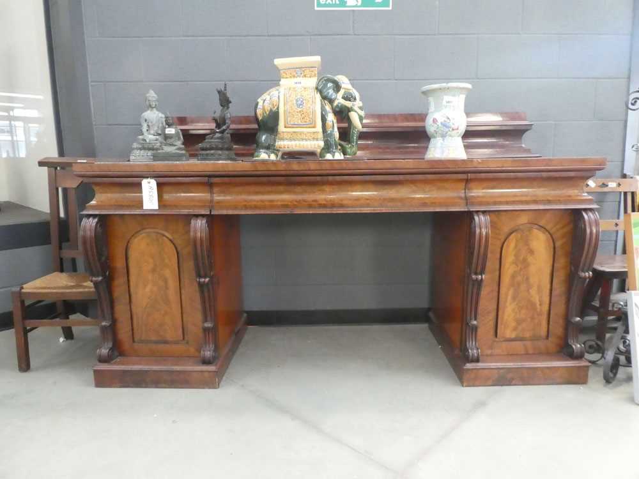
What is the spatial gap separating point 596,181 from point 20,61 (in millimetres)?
3721

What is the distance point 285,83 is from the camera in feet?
6.19

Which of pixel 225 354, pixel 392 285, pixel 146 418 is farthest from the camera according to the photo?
pixel 392 285

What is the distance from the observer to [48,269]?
108 inches

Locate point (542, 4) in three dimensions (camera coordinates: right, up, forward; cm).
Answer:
(126, 133, 238)

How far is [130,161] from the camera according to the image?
1.93 metres

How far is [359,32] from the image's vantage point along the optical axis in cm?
240

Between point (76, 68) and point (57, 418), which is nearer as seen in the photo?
point (57, 418)

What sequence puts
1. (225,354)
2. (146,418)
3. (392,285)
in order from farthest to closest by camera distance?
(392,285)
(225,354)
(146,418)

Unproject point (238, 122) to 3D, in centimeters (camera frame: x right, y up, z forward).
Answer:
(-46, 66, 238)

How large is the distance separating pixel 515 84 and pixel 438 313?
1.41 meters

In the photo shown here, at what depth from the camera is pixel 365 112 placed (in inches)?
98.2

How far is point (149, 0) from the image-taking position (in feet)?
7.73

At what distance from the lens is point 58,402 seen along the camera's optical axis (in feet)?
6.00

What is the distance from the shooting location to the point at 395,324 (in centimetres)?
268

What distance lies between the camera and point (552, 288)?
1909mm

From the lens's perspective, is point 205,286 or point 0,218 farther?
point 0,218

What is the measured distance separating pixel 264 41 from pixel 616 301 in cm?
236

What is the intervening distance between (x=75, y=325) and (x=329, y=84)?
5.58ft

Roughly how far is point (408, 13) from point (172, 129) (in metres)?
1.48

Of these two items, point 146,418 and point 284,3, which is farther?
point 284,3

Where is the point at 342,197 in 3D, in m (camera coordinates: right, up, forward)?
(0.10, 0.18, 1.79)

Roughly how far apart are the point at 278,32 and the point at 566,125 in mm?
1776
